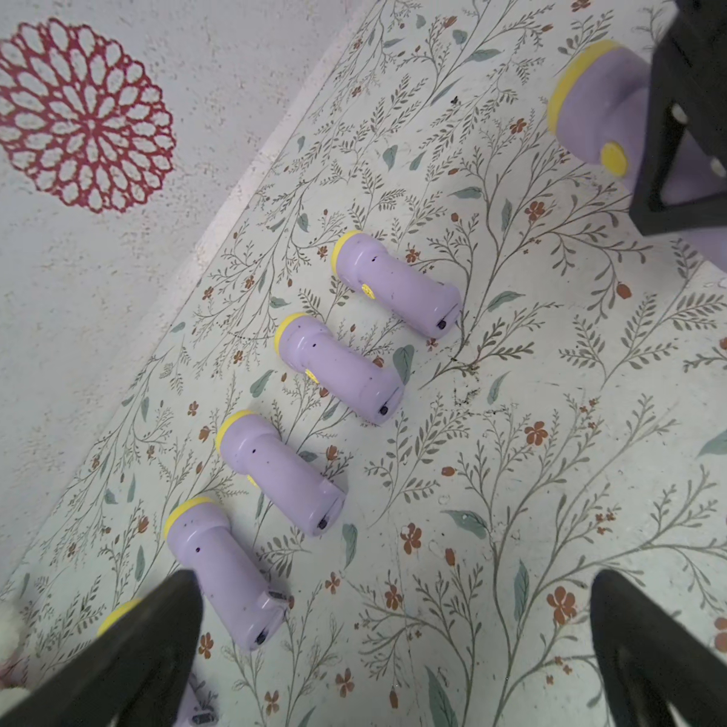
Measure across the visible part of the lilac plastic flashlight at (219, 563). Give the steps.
Physical span ≈ 12.3 cm
Edge pixels: (178, 506), (271, 636)
Apparent span = sqrt((271 - 178)^2 + (636 - 506)^2) = 160 px
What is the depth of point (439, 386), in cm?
30.4
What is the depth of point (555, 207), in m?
0.306
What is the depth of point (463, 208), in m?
0.353
